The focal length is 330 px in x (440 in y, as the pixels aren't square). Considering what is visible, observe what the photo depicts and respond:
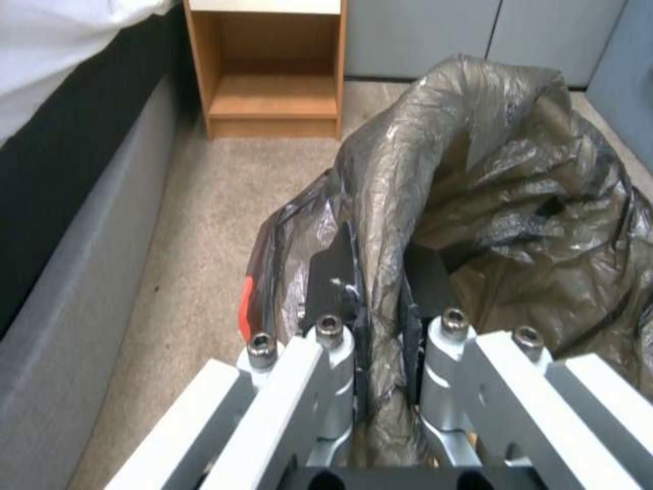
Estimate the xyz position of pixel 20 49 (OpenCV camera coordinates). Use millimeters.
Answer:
(-353, -172, 380)

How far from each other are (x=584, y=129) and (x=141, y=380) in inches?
25.70

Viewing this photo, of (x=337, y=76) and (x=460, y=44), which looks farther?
(x=460, y=44)

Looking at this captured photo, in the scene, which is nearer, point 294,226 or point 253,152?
point 294,226

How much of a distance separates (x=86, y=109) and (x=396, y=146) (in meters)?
0.569

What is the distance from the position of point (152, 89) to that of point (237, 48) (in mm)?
457

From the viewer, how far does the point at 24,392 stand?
1.317ft

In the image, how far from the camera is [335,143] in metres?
1.003

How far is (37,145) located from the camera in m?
0.422

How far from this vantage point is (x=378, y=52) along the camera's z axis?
118.5cm

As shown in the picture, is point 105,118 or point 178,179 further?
point 178,179

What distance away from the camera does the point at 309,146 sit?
3.246ft

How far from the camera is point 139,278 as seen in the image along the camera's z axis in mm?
685

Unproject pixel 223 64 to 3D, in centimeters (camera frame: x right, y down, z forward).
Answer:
(-34.3, -46.2, 111.2)

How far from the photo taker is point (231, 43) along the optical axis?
113.3cm

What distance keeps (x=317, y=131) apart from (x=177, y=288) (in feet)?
1.756

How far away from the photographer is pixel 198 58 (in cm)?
87.2

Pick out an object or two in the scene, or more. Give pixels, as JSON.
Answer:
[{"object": "folded liner", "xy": [509, 203]}]
